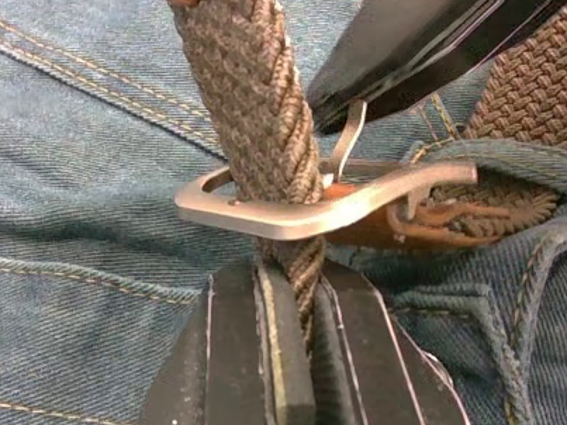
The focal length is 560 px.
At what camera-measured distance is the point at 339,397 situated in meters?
0.06

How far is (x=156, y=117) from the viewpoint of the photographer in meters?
0.17

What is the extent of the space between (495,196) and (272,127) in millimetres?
77

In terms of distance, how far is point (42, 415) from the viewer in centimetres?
11.6

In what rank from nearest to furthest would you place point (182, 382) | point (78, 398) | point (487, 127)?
point (182, 382), point (78, 398), point (487, 127)

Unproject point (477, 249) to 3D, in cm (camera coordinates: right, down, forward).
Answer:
(4.3, 0.8, 12.4)

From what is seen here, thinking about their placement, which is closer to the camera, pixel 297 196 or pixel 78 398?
pixel 297 196

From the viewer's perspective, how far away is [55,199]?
0.15 metres

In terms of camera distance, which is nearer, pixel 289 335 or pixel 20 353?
pixel 289 335

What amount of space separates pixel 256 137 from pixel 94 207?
0.08 metres

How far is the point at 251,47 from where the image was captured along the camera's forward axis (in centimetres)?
7.6

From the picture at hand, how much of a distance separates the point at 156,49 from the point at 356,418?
0.16m

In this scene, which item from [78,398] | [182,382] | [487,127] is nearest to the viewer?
[182,382]

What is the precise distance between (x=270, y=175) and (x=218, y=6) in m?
0.02

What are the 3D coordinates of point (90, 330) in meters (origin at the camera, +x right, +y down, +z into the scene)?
(-0.045, 0.027, 0.125)

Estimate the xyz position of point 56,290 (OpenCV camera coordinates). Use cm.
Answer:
(-5.4, 1.9, 13.0)

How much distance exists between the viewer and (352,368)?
0.07 m

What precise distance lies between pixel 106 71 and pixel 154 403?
0.15 metres

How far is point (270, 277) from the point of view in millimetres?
77

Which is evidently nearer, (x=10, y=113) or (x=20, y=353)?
(x=20, y=353)

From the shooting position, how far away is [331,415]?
2.56 inches

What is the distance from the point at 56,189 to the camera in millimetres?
153
